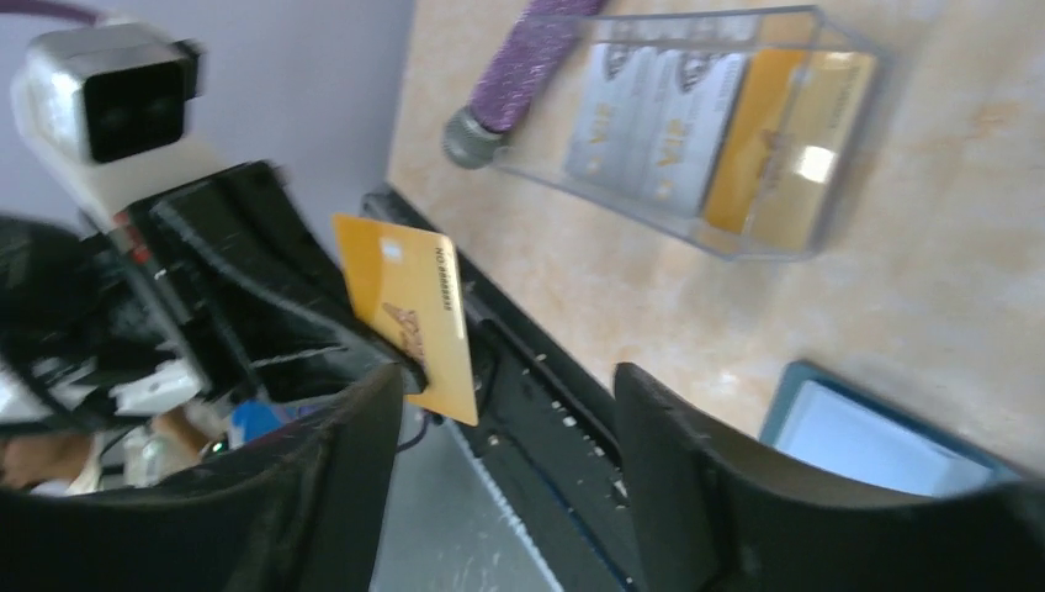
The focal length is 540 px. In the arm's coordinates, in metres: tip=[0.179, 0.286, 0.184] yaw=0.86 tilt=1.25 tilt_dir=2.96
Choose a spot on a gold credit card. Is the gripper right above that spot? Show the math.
Gold credit card: pixel (397, 258)
Spot straight below the gripper: (825, 363)
Offset right in the image: about -0.052 m
Offset up in the image: about 0.038 m
Image right, in the arm's axes = (cos(yaw), sin(yaw)) = (cos(0.86), sin(0.86)) = (0.652, 0.758)
Image up, in the arm's axes = (-sin(yaw), cos(yaw)) = (-0.758, 0.652)
Move = offset right * image right + offset up * image up = -0.052 * (0.652, 0.758) + 0.038 * (-0.758, 0.652) = (-0.063, -0.015) m
Goal = tip + move = (0.179, 0.286) + (-0.063, -0.015) = (0.116, 0.271) m
Length of the move = sqrt((-0.063)^2 + (-0.015)^2) = 0.065 m
Lined up (within 0.02 m)? 0.065 >= 0.02, so no
